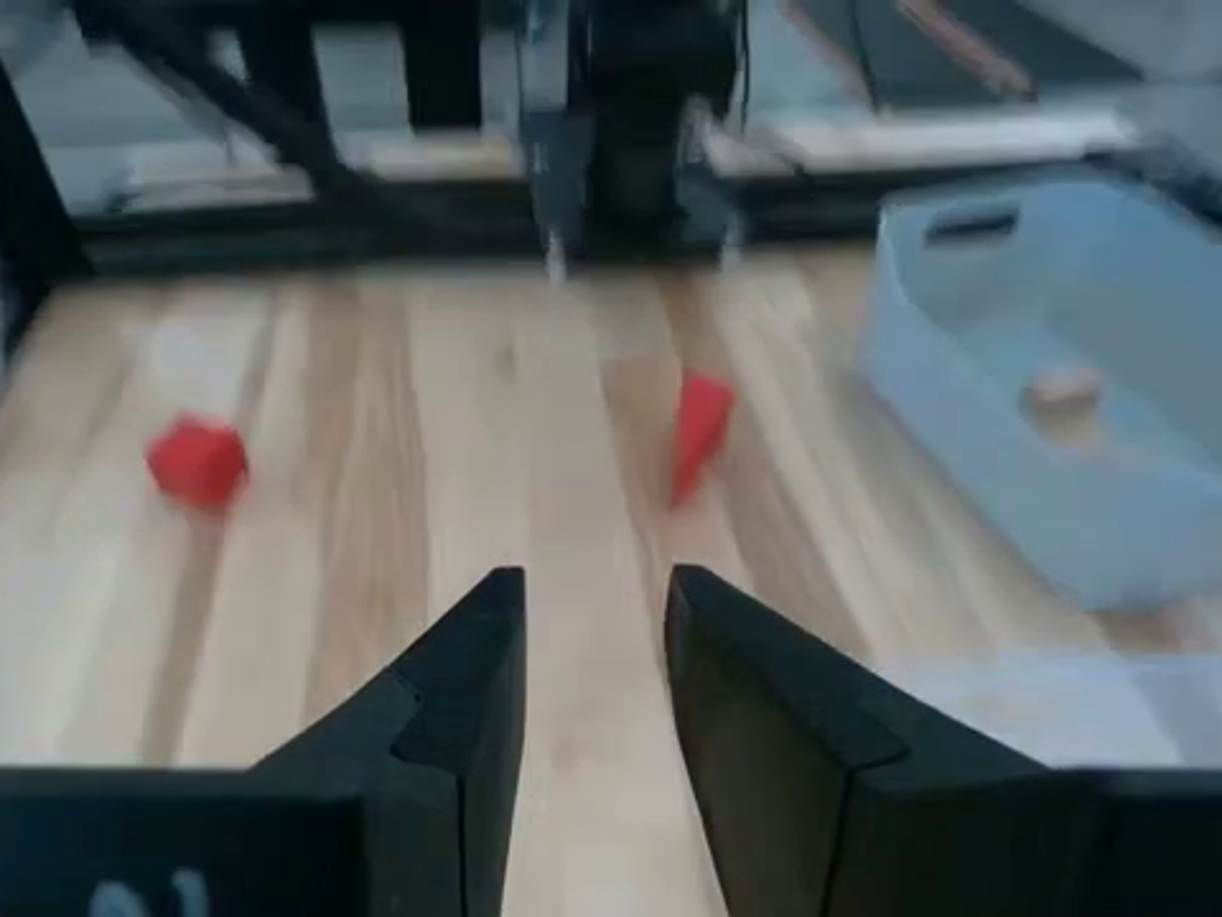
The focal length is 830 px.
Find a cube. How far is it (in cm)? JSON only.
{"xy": [197, 459], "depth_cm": 35.3}
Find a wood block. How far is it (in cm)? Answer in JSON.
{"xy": [1067, 390], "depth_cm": 39.5}
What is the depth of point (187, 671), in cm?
31.3
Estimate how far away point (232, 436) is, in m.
0.364
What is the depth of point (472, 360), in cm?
44.3
